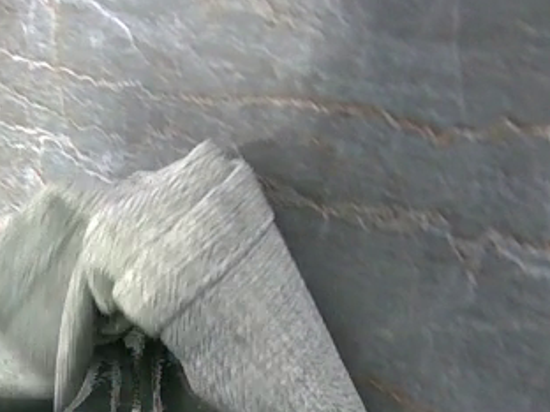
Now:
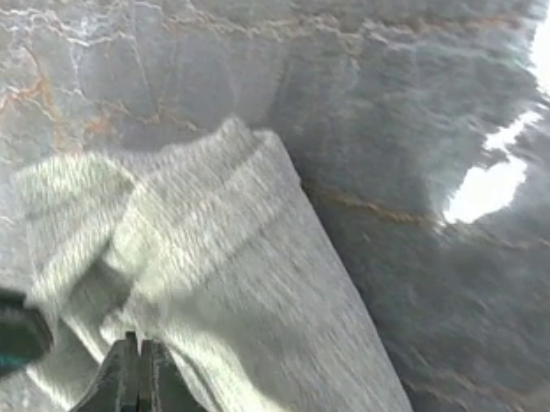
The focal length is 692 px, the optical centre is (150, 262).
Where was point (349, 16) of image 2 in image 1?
[465, 221]
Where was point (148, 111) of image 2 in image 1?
hidden
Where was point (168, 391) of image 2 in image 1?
on the gripper
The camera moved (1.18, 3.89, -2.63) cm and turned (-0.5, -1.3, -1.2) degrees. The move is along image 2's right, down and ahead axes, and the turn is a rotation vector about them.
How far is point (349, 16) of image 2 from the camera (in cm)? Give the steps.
Same point in image 1: (465, 221)
Lens distortion: small
With the camera's turn undone = (465, 221) rotated by (0.5, 1.3, 1.2) degrees = (485, 221)
Disparity in y = 221 - 16 = 205 px
Pixels from centre = 221 - 262 = -41 px
Depth = (focal length × move down - pixels from centre × move ahead) / disparity = (692 × 3.89 - (-41) × (-2.63)) / 205 = (2691.88 - 107.83) / 205 = 2584.05 / 205 = 12.6 cm
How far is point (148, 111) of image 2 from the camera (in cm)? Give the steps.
Same point in image 1: hidden, so can't triangulate
Depth by eye ≈ 17.5 cm
